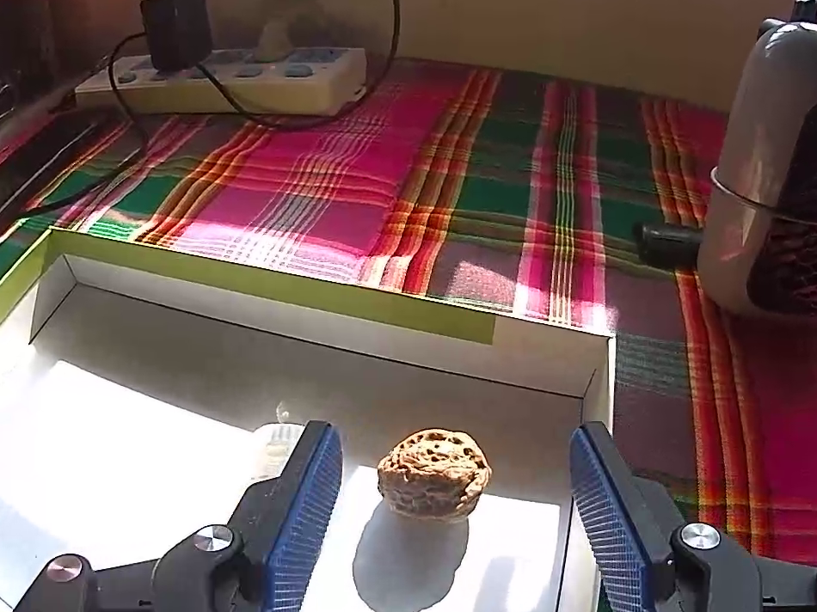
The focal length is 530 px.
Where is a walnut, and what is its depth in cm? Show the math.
Pixel: (437, 472)
Opposite edges: (377, 474), (490, 474)
Span in pixels = 490 - 377 = 113 px
Real span ≈ 3.1 cm
Distance from the camera = focal length * real span / span in pixels = 530 * 3.1 / 113 = 14.5 cm
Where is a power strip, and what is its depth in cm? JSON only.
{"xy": [317, 81], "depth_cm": 32.5}
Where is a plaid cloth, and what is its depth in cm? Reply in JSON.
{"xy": [485, 189], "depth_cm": 28.1}
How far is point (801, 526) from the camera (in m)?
0.15
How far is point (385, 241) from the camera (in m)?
0.25
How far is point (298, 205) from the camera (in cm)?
26.6
